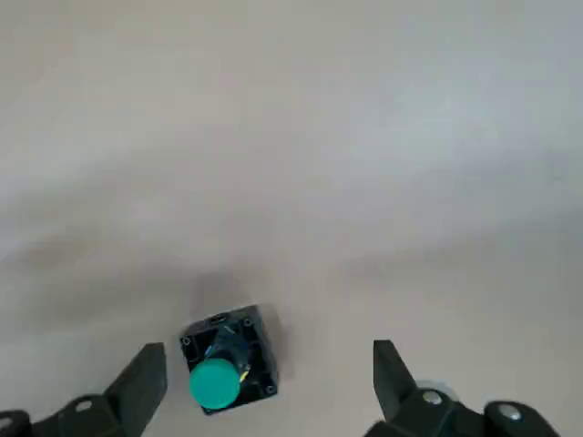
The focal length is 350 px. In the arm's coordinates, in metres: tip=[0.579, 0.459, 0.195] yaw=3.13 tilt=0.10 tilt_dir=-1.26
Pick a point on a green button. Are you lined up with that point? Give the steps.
Green button: at (215, 380)
Spot straight below the gripper: (291, 272)
Error right in the picture ≈ -0.054 m
Error up in the picture ≈ -0.069 m
Picture right, in the arm's axes = (cos(yaw), sin(yaw)) = (cos(3.13), sin(3.13)) = (-1.000, 0.012)
Picture up, in the arm's axes = (-sin(yaw), cos(yaw)) = (-0.012, -1.000)
Move = error right * picture right + error up * picture up = -0.054 * (-1.000, 0.012) + (-0.069) * (-0.012, -1.000) = (0.055, 0.068) m
Goal = tip + move = (0.579, 0.459) + (0.055, 0.068) = (0.634, 0.527) m
Distance to move = sqrt(0.055^2 + 0.068^2) = 0.087 m
Lined up (within 0.02 m)? 0.087 >= 0.02, so no
